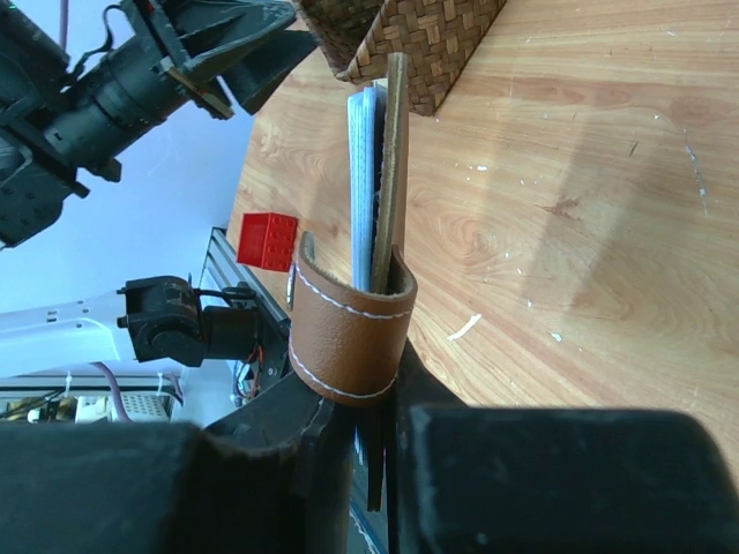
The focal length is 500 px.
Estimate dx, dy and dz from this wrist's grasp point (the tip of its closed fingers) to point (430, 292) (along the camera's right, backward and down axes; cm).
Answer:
(4.4, -20.8, -0.6)

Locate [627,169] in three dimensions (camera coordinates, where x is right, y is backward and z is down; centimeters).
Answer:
(12.9, -24.0, -5.4)

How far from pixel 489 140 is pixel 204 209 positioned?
614 mm

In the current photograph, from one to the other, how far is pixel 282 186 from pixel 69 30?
13.88 inches

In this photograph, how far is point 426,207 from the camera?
0.373 metres

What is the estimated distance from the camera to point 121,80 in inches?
14.02

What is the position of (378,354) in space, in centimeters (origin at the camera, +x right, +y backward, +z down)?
(0.2, -9.1, 1.4)

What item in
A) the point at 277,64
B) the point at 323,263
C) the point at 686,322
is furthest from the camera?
the point at 323,263

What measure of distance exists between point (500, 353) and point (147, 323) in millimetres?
369

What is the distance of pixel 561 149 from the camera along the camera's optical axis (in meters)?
0.274

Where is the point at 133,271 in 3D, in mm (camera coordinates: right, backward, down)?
(-383, -820, -9)

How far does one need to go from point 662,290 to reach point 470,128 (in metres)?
0.176

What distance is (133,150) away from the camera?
744 millimetres

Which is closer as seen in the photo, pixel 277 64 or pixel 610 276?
pixel 610 276

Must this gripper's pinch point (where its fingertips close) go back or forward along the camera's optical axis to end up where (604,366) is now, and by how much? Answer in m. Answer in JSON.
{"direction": "forward", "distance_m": 0.088}

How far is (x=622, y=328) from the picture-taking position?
0.232 metres

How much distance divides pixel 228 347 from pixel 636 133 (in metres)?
0.472

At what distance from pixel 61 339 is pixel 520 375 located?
44.1 cm

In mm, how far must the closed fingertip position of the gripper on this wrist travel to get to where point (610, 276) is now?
151

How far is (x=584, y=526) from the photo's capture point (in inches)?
1.18

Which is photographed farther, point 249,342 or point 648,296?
point 249,342

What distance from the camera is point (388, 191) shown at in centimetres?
9.5

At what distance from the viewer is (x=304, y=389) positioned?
9.4 cm

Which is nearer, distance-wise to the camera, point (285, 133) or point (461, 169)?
point (461, 169)

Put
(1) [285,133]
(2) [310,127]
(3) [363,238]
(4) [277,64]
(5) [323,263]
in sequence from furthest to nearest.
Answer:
(1) [285,133] → (2) [310,127] → (5) [323,263] → (4) [277,64] → (3) [363,238]

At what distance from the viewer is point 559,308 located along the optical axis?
0.865 feet

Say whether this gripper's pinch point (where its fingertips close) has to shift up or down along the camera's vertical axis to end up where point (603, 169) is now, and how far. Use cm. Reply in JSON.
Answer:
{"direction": "up", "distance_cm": 7.3}
